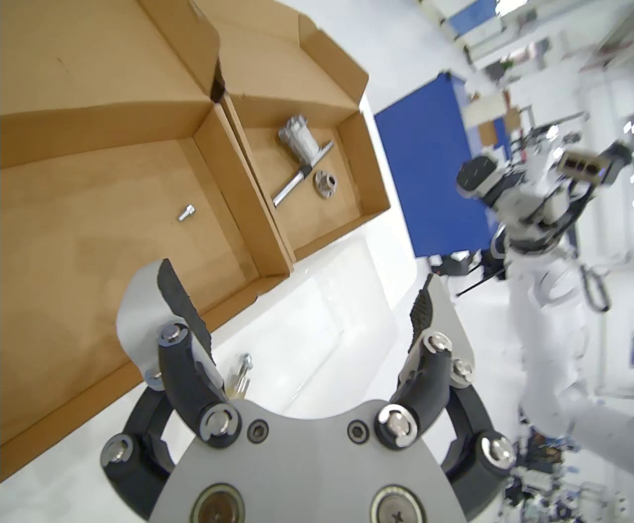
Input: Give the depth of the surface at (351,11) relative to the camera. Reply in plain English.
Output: The camera is separated from the surface at (351,11) by 197.3cm.
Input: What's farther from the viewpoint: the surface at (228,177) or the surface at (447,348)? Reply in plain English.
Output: Of the two, the surface at (228,177) and the surface at (447,348), the farther is the surface at (228,177).
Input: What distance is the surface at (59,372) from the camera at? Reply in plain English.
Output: In this image, the depth of the surface at (59,372) is roughly 18.0cm.
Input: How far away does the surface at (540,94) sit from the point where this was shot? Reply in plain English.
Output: The range from the camera to the surface at (540,94) is 463.3cm.
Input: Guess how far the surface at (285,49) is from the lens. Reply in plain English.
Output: In this image, the depth of the surface at (285,49) is roughly 43.2cm.
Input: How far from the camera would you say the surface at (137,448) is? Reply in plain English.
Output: The depth of the surface at (137,448) is 6.7cm.
